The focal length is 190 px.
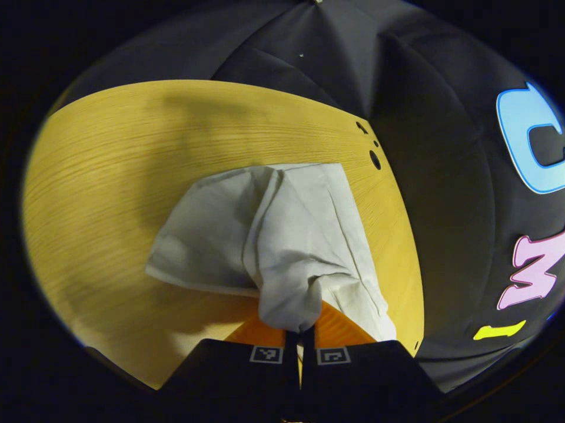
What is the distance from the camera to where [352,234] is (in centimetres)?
22.5

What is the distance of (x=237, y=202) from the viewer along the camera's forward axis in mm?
135

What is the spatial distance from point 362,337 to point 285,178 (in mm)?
151

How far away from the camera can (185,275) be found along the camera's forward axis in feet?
0.345

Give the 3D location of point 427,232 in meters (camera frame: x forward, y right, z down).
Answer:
(0.395, 0.389, 0.065)

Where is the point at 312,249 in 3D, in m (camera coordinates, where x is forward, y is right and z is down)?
(0.162, 0.026, 0.038)

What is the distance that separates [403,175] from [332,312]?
0.457 meters

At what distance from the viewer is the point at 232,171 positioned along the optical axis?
14.2 cm

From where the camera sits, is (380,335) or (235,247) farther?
(380,335)

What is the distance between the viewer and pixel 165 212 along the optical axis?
0.109m

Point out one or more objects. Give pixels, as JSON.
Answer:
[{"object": "cuff fabric", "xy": [286, 294]}]

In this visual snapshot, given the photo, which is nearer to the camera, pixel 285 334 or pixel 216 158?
pixel 285 334

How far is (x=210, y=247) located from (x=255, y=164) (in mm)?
92

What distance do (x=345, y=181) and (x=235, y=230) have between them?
18.4 cm

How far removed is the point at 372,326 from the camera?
18.4 cm

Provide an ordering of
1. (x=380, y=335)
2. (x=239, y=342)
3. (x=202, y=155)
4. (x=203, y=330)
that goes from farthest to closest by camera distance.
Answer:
(x=380, y=335) → (x=202, y=155) → (x=203, y=330) → (x=239, y=342)

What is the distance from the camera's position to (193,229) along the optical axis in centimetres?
11.7

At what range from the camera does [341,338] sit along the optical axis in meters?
0.072
